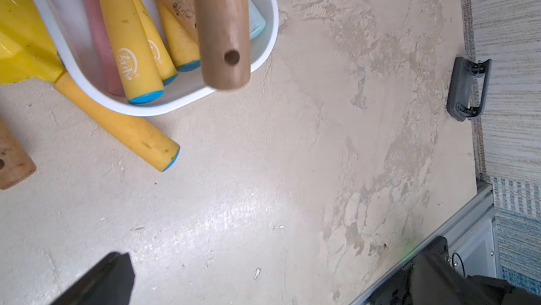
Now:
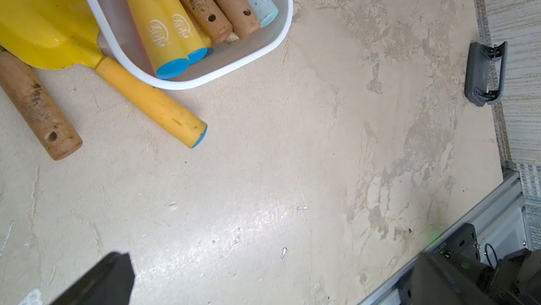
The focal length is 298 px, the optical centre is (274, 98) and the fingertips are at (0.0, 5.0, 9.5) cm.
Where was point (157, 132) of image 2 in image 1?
[125, 152]
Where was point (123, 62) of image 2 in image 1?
[82, 86]
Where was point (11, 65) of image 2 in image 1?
out of view
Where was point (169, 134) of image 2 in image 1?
[137, 156]
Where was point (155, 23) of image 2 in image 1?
[124, 52]
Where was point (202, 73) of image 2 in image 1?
[177, 94]
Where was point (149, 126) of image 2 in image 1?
[115, 145]
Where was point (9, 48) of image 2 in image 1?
out of view
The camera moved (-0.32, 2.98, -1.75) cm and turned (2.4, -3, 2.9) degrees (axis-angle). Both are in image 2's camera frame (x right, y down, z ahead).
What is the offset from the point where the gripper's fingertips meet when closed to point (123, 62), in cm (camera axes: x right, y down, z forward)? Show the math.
Match in image 1: (82, 86)
Lens distortion: small
Without the rotation = (82, 86) rotated by (-2.4, 3, -2.9) degrees = (103, 108)
Parallax in y = 108 - 62 = 46 px
Pixels from centre = 108 - 98 = 10 px
Depth = (focal length * move down - pixels from centre * move ahead) / parallax = (298 * 2.98 - 10 * (-1.75)) / 46 = (888.04 - (-17.5)) / 46 = 905.54 / 46 = 19.7 cm
Right of the camera: about -10.0 cm
Down from the camera: about -2.2 cm
Offset = (right, down, depth) - fingertips = (-10.0, -2.2, 19.7) - (0.0, 5.0, 9.5) = (-10.0, -7.2, 10.2) cm
Between the fingers? no
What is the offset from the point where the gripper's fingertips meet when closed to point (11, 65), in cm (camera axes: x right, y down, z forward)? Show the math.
Match in image 1: out of view, so can't triangulate
Depth: about 20.8 cm
Right of the camera = (x - centre x) * depth / focal length = (11 - 274) * 20.8 / 298 = -18.4 cm
Down from the camera = (y - centre y) * depth / focal length = (65 - 98) * 20.8 / 298 = -2.3 cm
Offset = (right, down, depth) - fingertips = (-18.4, -2.3, 20.8) - (0.0, 5.0, 9.5) = (-18.4, -7.3, 11.3) cm
Between the fingers? no
